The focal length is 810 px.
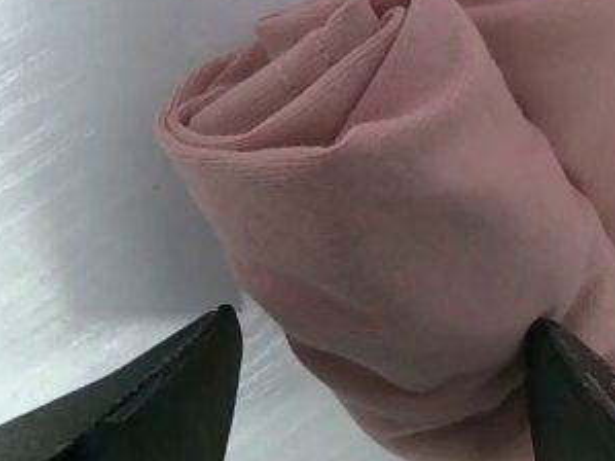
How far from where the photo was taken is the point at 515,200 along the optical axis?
128mm

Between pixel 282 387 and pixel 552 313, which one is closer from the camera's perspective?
pixel 552 313

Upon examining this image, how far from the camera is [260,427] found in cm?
17.7

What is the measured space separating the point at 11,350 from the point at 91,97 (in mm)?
52

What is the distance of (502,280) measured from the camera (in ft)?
0.431

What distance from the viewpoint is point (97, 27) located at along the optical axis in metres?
0.135

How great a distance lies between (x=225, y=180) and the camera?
4.69 inches

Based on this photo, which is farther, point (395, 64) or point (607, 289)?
point (607, 289)

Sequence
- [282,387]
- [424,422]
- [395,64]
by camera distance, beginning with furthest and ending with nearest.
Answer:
[282,387] > [424,422] > [395,64]

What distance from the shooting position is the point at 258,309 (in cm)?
16.4

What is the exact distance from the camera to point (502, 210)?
12.7 centimetres

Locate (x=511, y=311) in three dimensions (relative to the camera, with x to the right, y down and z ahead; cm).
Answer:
(3.5, 1.4, 13.4)

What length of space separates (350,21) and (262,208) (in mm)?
32

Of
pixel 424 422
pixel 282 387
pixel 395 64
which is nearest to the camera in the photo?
pixel 395 64

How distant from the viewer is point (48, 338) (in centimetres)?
15.9

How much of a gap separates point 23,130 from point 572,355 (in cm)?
9.6

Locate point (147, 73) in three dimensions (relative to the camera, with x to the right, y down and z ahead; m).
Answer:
(-0.026, -0.026, 0.139)

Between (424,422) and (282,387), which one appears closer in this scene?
(424,422)

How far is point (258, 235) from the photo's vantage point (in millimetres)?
123

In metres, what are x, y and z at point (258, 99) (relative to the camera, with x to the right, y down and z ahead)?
(-0.007, -0.020, 0.125)

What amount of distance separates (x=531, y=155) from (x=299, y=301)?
0.151 ft

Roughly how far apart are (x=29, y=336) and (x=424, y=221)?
8.1 centimetres

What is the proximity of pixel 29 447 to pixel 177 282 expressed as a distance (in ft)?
0.233
